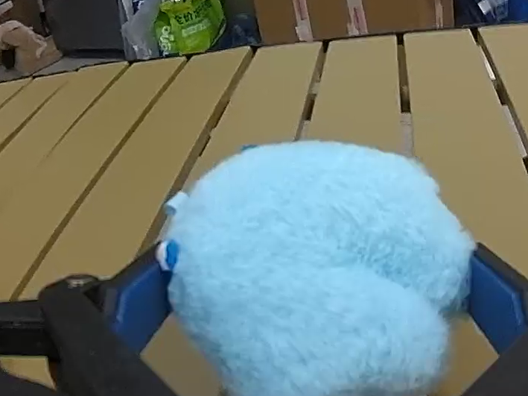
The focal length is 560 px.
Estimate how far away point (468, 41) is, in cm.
41.0
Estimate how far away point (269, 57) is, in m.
0.441
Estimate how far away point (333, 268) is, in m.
0.115
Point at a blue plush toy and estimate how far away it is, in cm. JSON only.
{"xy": [316, 261], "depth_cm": 11.5}
